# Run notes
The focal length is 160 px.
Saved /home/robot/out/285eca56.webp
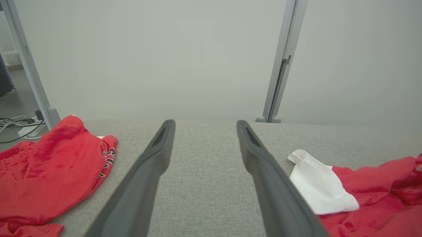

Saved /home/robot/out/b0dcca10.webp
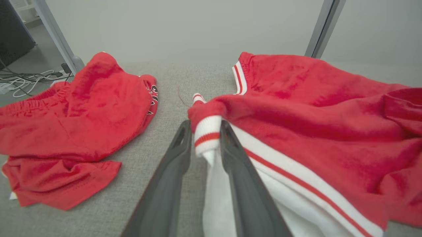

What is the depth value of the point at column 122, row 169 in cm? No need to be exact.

16 centimeters

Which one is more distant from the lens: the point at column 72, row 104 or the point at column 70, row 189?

The point at column 72, row 104

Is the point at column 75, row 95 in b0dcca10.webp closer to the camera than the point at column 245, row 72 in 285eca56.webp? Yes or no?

Yes

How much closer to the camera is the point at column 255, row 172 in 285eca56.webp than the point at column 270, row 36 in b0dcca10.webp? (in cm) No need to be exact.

49 centimeters

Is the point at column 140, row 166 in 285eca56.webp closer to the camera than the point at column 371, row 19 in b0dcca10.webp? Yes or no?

Yes

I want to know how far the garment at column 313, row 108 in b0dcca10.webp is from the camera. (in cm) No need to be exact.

16 centimeters

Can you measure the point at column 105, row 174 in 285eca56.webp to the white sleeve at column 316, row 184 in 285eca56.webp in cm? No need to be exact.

30 centimeters

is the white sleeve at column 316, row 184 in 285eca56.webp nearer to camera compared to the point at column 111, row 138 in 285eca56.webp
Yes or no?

Yes

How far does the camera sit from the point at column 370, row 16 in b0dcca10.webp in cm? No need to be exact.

49 centimeters

